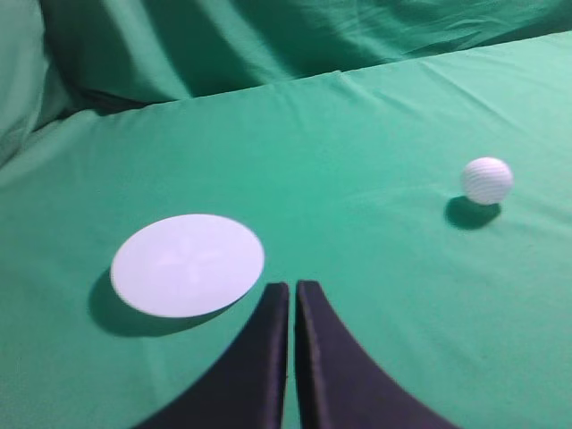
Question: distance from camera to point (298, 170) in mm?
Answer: 468 mm

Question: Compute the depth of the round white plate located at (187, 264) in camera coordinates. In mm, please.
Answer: 350 mm

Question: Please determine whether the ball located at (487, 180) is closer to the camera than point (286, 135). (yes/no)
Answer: yes

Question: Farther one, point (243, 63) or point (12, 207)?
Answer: point (243, 63)

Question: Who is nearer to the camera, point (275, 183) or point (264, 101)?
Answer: point (275, 183)

